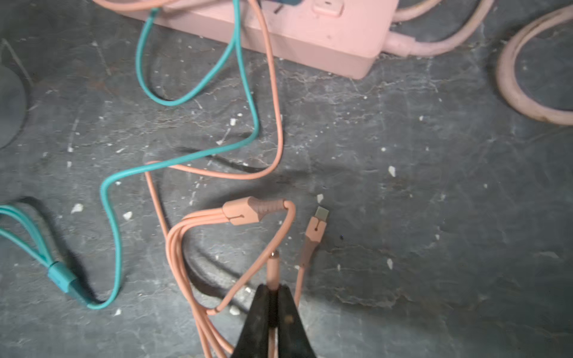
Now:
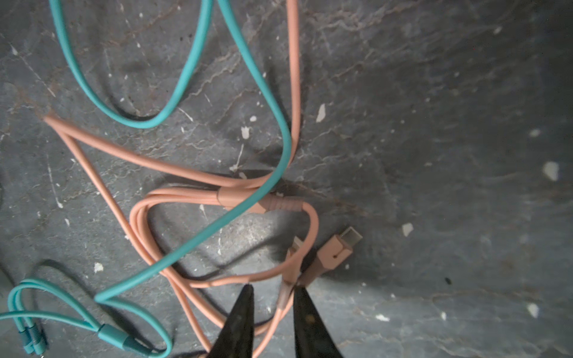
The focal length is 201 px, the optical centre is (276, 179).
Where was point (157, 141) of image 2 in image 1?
[172, 116]
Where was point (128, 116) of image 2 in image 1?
[159, 97]
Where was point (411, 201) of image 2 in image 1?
[323, 179]
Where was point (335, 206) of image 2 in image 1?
[279, 177]
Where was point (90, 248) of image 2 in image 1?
[79, 189]
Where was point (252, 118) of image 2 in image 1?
[239, 114]
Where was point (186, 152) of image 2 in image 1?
[190, 127]
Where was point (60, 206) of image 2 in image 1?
[70, 150]
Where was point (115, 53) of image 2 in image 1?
[165, 61]
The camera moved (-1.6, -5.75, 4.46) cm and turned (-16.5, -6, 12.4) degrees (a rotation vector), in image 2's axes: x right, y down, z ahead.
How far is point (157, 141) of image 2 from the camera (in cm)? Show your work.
In image 1: (172, 116)
Lens distortion: small
Corrected for the turn = (172, 116) rotated by (16.5, 6, -12.4) degrees = (168, 75)
Parallax in y = 75 - 141 = -66 px
Pixels from centre = 75 - 179 = -104 px
Depth = (focal length * move down - pixels from centre * move ahead) / parallax = (201 * (-5.75) - (-104) * 4.46) / (-66) = (-1155.75 - (-463.84)) / (-66) = -691.91 / (-66) = 10.5 cm
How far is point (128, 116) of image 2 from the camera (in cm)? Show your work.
In image 1: (159, 97)
Lens distortion: small
Corrected for the turn = (159, 97) rotated by (16.5, 6, -12.4) degrees = (148, 57)
Parallax in y = 57 - 116 = -59 px
Pixels from centre = 57 - 179 = -122 px
Depth = (focal length * move down - pixels from centre * move ahead) / parallax = (201 * (-5.75) - (-122) * 4.46) / (-59) = (-1155.75 - (-544.12)) / (-59) = -611.63 / (-59) = 10.4 cm
